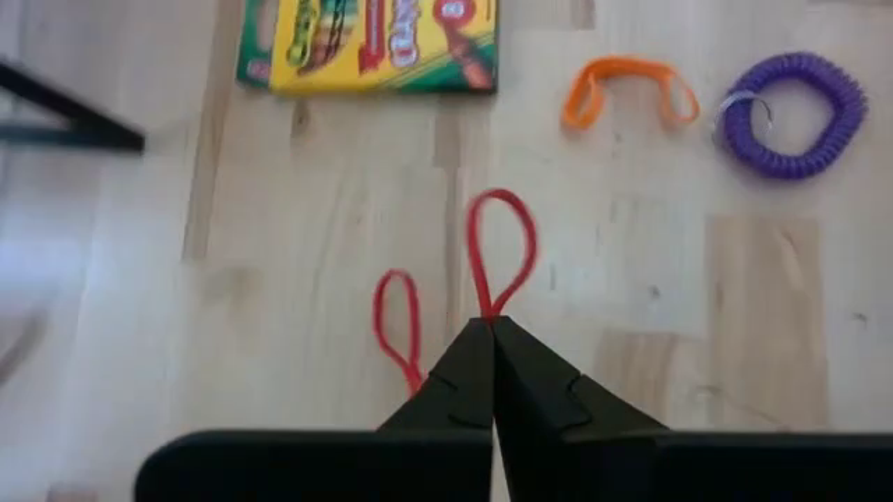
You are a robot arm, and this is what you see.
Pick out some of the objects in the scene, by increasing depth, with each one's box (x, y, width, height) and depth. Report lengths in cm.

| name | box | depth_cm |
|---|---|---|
| purple coiled wristband | [721, 52, 147, 128] | 17.5 |
| orange plastic clip | [562, 56, 138, 74] | 18.9 |
| crayon box | [239, 0, 258, 93] | 19.5 |

